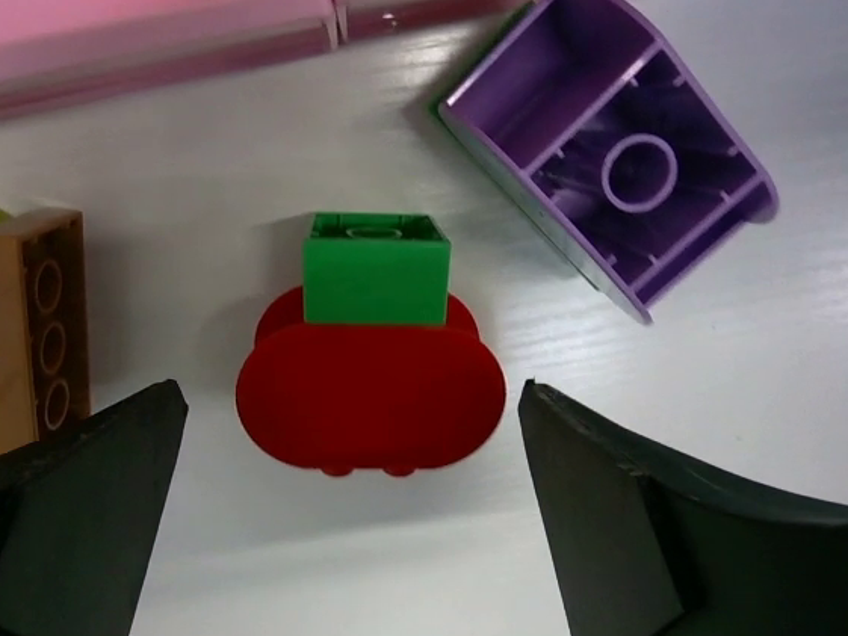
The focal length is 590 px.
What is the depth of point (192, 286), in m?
0.159
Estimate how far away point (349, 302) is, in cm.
13.1
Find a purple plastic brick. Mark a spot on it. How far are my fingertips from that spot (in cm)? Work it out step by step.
Where the fingertips would meet: at (349, 394), depth ≈ 14.9 cm
Purple plastic brick: at (587, 117), depth ≈ 9.9 cm
Forward = object depth - fingertip depth = 9.9 - 14.9 = -5.0 cm
Right of the fingertips ≈ 4.2 cm
Down from the fingertips ≈ -5.3 cm
Total distance = √(forward² + right² + down²) = √((-5.0)² + 4.2² + (-5.3)²) = 8.4 cm
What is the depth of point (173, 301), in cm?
16.0
